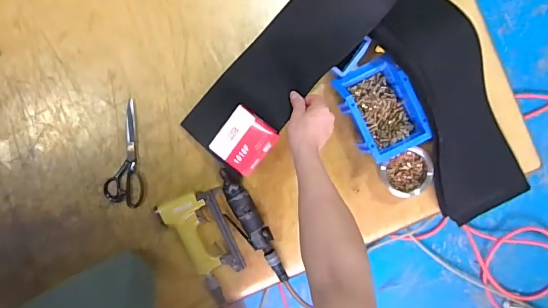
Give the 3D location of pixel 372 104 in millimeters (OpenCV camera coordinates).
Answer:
(197, -100, 855)

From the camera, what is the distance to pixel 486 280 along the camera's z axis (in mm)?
1544

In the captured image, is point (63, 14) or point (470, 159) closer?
point (63, 14)

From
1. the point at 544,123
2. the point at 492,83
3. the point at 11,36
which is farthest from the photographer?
the point at 544,123

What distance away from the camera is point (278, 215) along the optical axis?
872 millimetres

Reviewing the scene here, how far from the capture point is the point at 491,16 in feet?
4.990

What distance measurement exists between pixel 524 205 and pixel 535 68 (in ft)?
1.603

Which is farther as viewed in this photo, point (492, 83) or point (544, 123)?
point (544, 123)

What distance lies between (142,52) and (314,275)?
1.853 feet

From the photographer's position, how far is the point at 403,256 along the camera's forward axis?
59.94 inches

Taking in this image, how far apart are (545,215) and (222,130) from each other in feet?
4.530

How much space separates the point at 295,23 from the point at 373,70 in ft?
0.673

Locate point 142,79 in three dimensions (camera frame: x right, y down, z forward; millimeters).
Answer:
(-273, -155, 829)

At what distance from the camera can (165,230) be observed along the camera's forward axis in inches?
32.95

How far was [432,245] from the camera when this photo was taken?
4.996 ft

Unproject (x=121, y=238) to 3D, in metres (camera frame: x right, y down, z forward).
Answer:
(-0.322, 0.179, 0.837)

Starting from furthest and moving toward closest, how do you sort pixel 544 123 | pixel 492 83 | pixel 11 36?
pixel 544 123 → pixel 492 83 → pixel 11 36

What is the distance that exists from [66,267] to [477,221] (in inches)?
52.32

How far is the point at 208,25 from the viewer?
2.764 feet

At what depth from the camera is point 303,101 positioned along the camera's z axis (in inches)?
29.61

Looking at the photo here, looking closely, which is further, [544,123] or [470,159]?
[544,123]

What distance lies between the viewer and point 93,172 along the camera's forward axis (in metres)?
0.830

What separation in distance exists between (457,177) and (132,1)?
761 millimetres
